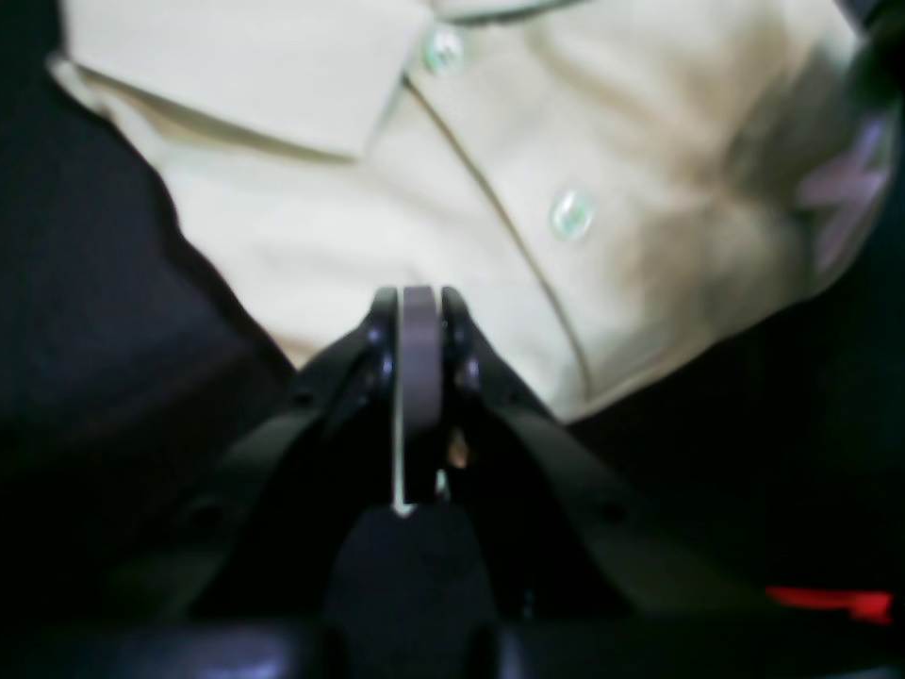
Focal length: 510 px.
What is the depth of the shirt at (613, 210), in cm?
18.1
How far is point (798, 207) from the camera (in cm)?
18.8
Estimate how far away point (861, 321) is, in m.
0.197
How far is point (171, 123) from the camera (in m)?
0.176
